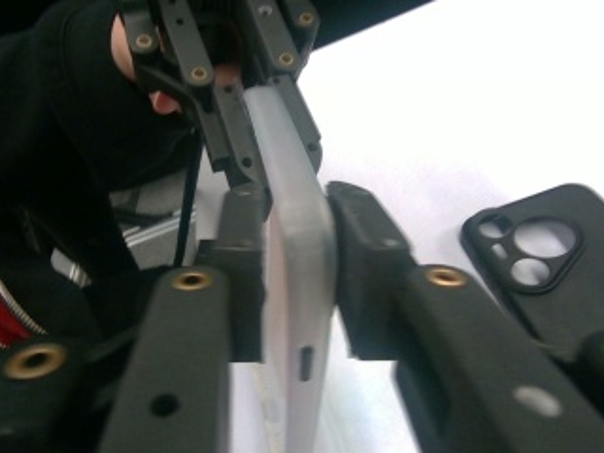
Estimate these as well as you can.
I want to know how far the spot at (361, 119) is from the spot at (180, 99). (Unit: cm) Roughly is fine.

26

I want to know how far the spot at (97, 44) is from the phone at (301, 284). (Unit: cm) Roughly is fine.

23

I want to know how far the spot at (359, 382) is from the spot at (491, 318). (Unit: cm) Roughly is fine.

18

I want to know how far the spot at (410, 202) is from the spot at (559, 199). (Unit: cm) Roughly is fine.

9

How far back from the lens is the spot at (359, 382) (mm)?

230

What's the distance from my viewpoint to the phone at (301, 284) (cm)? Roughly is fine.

8

